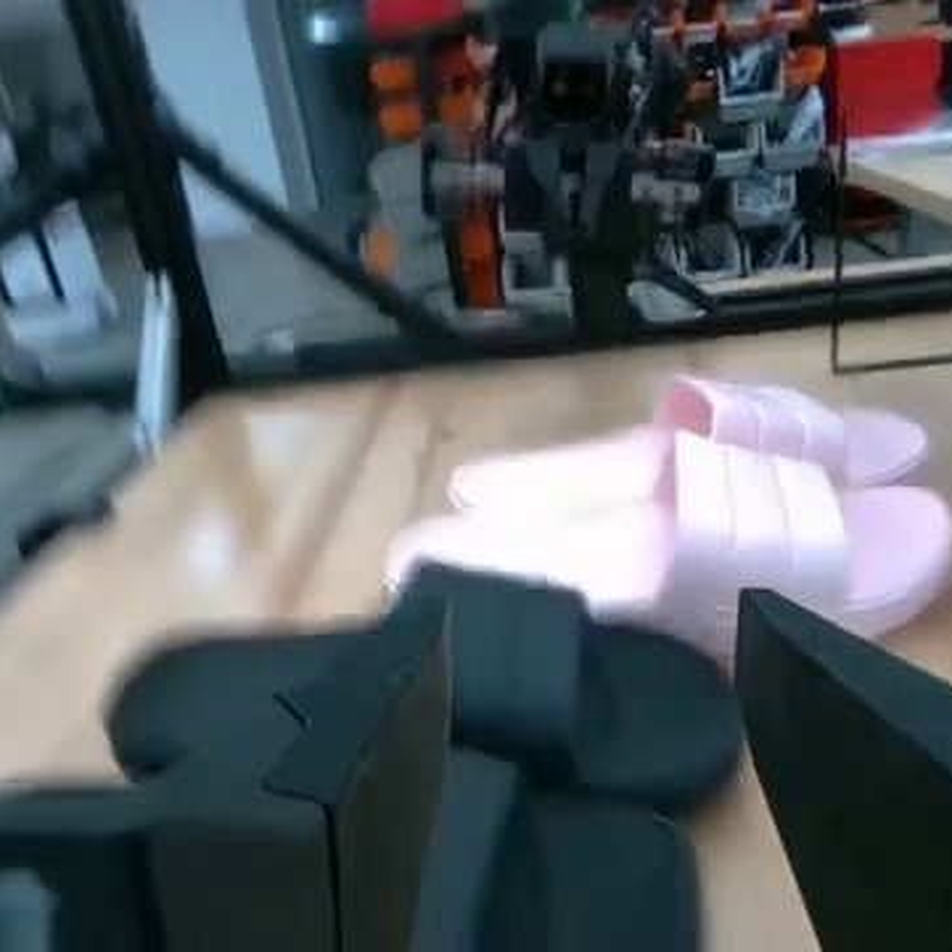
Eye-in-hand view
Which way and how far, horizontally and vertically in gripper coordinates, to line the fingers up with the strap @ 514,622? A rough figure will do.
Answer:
1cm to the left, 10cm down
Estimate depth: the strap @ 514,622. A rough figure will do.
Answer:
Around 31cm
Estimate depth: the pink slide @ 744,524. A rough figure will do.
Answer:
Around 34cm
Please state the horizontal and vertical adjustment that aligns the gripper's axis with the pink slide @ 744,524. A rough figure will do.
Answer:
8cm to the right, 8cm down
